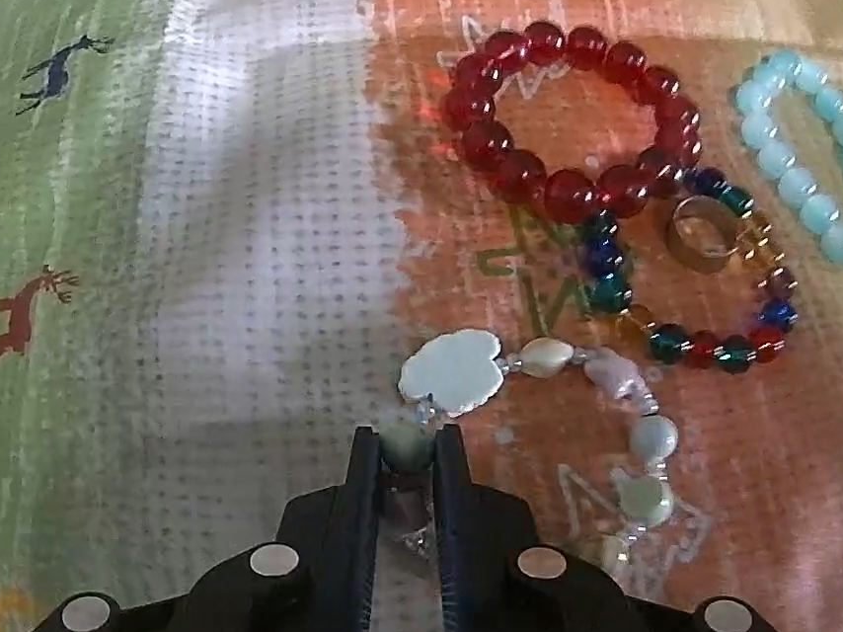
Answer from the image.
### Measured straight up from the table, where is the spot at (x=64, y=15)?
0.0 cm.

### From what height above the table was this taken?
12.6 cm.

